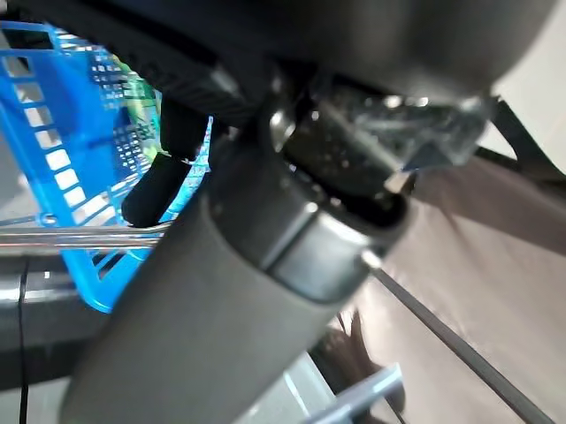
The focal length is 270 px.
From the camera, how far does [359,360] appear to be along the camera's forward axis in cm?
105.1

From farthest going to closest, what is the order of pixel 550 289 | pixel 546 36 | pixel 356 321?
pixel 356 321 → pixel 550 289 → pixel 546 36

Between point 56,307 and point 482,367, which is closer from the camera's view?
point 56,307

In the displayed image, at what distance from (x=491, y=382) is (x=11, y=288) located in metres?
1.186

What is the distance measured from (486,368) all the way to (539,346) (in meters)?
0.153

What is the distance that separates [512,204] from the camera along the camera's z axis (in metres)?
0.718

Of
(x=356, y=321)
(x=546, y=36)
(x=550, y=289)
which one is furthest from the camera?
(x=356, y=321)

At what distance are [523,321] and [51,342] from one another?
3.824ft

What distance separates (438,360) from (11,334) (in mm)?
1135

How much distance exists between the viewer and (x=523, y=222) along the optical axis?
0.706 metres

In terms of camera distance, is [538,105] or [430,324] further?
[430,324]

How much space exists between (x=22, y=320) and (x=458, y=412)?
117.8cm

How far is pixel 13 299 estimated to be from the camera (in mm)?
492

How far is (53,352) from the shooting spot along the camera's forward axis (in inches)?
23.64

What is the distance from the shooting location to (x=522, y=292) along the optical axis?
70.9cm

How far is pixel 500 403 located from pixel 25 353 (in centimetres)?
122.0

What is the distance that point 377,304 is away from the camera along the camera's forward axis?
3.344ft

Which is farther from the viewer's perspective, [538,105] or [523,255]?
[523,255]

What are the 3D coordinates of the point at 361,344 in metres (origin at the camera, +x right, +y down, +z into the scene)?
(0.302, 0.481, 1.052)

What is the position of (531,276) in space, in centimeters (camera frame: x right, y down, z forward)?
(65.5, 13.9, 69.4)

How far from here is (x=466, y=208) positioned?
82.1 centimetres

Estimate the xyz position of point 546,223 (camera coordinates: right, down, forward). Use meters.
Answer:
(0.664, -0.002, 0.664)

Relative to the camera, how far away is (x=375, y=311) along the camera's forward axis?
1.021 metres
